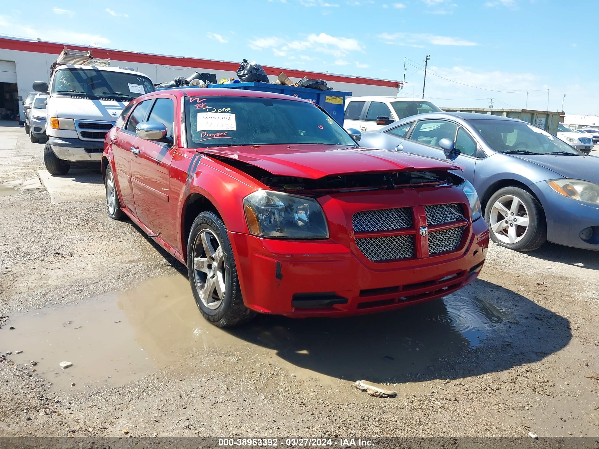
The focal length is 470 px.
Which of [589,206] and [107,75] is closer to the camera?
[589,206]

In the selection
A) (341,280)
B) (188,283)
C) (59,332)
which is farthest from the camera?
(188,283)

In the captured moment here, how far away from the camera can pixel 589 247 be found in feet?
15.4

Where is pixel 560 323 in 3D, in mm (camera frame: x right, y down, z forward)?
(1938, 735, 3488)

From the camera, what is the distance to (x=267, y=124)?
13.1 ft

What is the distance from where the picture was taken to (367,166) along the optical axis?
284 cm

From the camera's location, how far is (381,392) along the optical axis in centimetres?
251

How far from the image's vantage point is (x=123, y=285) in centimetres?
393

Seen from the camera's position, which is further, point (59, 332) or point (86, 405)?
point (59, 332)

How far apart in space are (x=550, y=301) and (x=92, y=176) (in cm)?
839

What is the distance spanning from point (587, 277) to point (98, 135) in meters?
7.95

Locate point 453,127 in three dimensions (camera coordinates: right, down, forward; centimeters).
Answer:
(204, -129, 623)

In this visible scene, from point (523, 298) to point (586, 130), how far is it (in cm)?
4452

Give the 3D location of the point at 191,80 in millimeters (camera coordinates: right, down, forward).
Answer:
(-2313, -3071, 10008)

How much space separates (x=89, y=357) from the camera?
9.34ft

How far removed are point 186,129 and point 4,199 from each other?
4.62 meters

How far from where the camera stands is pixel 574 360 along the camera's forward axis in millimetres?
2945

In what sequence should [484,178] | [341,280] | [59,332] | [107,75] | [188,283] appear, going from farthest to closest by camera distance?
1. [107,75]
2. [484,178]
3. [188,283]
4. [59,332]
5. [341,280]

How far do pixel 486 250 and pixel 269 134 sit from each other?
1913 mm

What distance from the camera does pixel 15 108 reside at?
119 feet

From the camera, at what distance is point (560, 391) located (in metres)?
2.60

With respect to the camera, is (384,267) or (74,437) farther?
(384,267)

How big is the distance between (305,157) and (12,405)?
6.96ft
